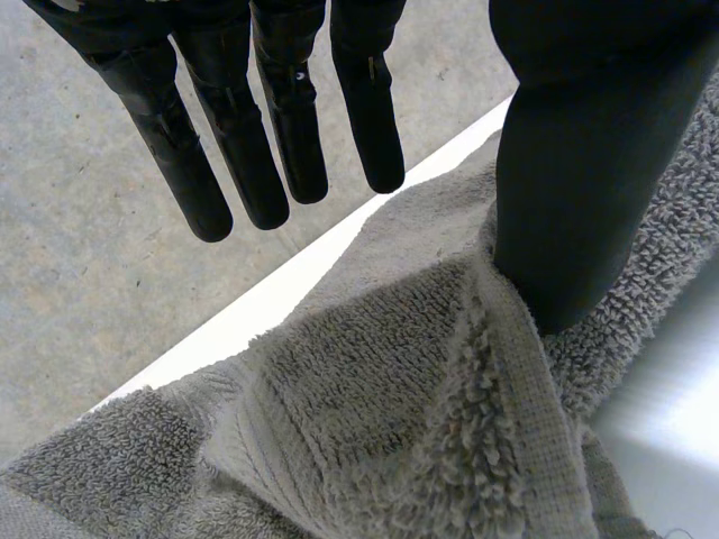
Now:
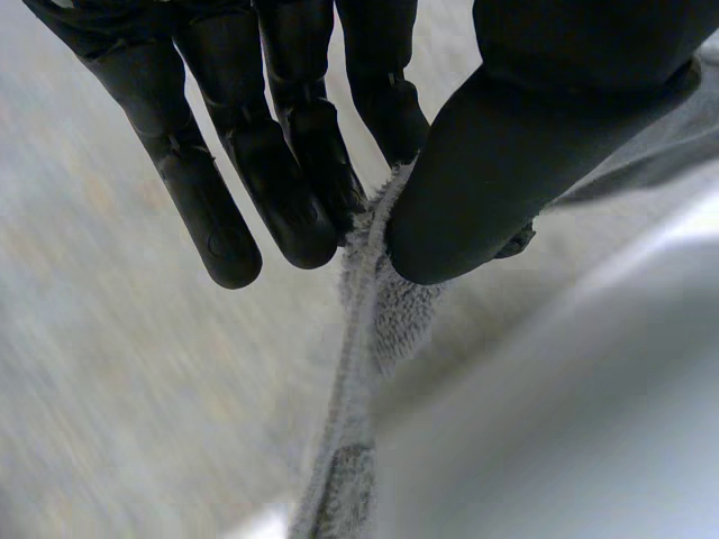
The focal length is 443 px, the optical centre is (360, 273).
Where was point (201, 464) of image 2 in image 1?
[29, 356]
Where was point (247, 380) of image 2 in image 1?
[68, 275]
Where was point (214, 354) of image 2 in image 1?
[28, 253]
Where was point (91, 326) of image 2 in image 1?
out of view
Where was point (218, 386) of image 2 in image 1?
[37, 283]
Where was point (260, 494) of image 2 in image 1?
[95, 379]
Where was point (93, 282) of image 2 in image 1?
out of view
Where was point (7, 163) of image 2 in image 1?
out of view
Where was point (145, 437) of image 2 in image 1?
out of view
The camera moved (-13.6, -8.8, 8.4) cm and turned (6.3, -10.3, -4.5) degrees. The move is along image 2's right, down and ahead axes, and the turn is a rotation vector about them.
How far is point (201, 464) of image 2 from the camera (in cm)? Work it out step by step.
Match in image 1: (29, 356)
Lens distortion: small
With the camera's turn undone = (29, 356) rotated by (-6.3, 10.3, 4.5) degrees = (127, 374)
Disparity in y = 374 - 464 = -90 px
Pixels from centre = 374 - 273 = 101 px
Depth = (focal length × move down - pixels from centre × move ahead) / disparity = (443 × (-8.8) - 101 × 8.4) / (-90) = (-3898.4 - 848.4) / (-90) = -4746.8 / (-90) = 52.7 cm
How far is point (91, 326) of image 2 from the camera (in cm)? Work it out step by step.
Match in image 1: out of view, so can't triangulate
Depth by eye ≈ 50.2 cm
